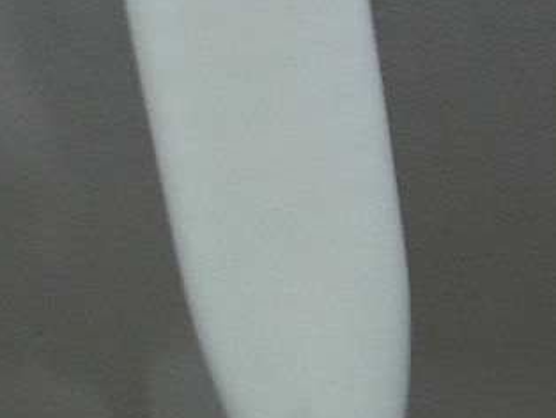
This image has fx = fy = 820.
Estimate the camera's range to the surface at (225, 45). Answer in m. 0.175
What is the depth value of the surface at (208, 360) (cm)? 19.8
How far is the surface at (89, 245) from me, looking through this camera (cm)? 19.9
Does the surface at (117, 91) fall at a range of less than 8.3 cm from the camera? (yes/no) no
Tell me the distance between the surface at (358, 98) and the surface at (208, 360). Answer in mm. 72
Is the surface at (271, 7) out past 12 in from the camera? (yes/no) no
